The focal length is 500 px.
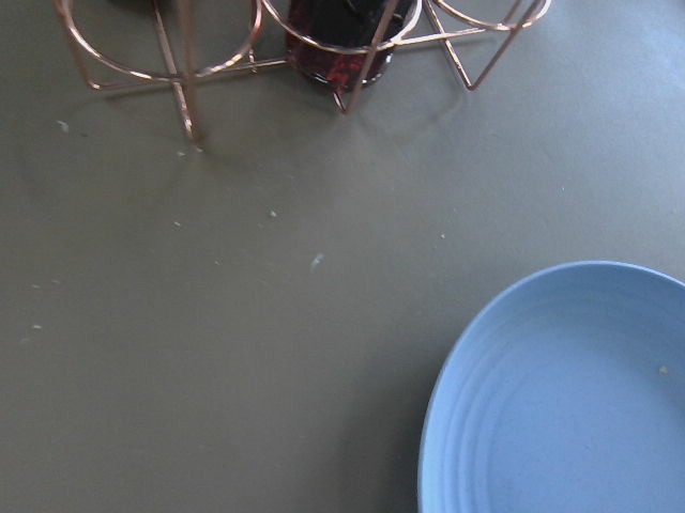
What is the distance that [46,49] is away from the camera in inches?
8.83

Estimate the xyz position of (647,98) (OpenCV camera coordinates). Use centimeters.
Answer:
(18.3, -9.7, 29.9)

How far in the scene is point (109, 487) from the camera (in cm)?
17.4

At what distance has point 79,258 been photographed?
19.8 centimetres

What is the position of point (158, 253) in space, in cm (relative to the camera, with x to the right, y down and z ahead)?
(-7.6, -0.2, 20.5)

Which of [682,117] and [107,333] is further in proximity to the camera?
[682,117]

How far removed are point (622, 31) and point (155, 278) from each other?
0.32 meters

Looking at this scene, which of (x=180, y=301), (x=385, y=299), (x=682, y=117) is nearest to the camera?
(x=180, y=301)

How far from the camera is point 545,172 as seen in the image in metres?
0.26

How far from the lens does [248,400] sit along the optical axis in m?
0.19

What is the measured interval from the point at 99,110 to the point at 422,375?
18.4 cm

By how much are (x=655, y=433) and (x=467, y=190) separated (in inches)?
5.64

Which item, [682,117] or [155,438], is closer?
[155,438]

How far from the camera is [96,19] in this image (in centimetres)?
23.4

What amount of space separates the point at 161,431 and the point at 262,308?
0.06 meters

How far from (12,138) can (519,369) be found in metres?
0.24

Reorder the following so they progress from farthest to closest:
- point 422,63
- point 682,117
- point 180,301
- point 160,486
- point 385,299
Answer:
point 682,117
point 422,63
point 385,299
point 180,301
point 160,486

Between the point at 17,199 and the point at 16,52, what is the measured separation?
7.3 centimetres

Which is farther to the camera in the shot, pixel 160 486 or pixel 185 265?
pixel 185 265

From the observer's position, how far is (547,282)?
21.9 cm

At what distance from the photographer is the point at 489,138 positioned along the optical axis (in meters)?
0.26

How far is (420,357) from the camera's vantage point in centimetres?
21.7

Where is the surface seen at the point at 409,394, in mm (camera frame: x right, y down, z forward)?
(28, 57, 211)
